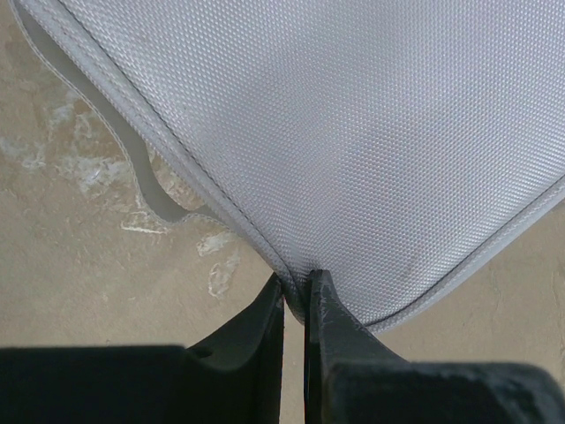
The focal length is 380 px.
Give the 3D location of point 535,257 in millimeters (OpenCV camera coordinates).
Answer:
(184, 33, 257)

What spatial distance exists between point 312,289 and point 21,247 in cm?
16.7

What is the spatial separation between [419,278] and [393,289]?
13 mm

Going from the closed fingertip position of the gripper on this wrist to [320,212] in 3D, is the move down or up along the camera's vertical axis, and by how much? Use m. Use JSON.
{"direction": "up", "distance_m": 0.026}

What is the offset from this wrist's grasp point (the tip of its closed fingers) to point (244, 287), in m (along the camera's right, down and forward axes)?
(-0.031, 0.019, 0.084)

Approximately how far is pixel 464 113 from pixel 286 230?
8.8 cm

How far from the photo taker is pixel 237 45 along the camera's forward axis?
0.435ft

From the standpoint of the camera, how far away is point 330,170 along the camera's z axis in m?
0.147

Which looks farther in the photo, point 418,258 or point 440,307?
point 440,307

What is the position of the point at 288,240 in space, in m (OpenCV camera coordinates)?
(0.003, 0.011, 0.145)

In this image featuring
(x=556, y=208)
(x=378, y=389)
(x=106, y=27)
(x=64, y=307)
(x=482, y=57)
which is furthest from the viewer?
(x=556, y=208)

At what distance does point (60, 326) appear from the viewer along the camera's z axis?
0.222m

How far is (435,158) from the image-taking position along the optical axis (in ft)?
0.499

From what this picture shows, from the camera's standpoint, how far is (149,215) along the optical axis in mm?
215

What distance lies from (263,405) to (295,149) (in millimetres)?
90

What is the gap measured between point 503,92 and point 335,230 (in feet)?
0.300

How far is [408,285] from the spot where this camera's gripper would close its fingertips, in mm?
47

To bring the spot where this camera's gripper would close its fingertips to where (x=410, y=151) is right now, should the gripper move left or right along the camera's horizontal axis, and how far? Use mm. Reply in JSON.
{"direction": "right", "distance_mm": 44}

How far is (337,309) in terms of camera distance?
10.4cm

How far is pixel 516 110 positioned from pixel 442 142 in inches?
1.39

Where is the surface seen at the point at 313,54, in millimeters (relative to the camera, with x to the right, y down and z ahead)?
(12, -58, 140)

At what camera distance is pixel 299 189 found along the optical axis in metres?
0.145

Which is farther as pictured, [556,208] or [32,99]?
[556,208]

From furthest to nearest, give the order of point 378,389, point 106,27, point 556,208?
point 556,208 > point 106,27 > point 378,389

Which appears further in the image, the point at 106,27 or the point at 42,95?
the point at 42,95

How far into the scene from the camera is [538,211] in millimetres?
155

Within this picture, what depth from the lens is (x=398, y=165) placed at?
151mm
